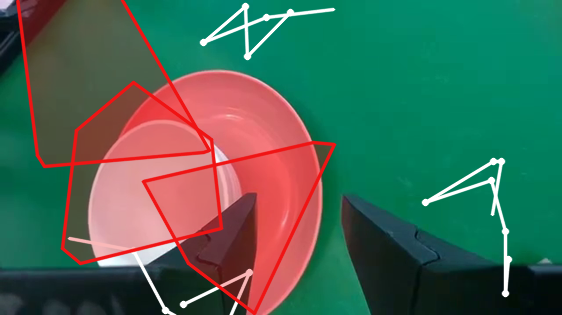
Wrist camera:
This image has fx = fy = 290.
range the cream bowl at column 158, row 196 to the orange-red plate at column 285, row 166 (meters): 0.137
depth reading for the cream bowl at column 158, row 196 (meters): 0.293
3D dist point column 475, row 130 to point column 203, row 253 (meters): 0.235
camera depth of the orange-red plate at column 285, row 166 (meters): 0.262
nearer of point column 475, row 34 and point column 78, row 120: point column 475, row 34
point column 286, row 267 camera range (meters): 0.238
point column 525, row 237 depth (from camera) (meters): 0.200
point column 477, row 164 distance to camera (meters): 0.217
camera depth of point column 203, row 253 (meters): 0.062
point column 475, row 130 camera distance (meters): 0.220
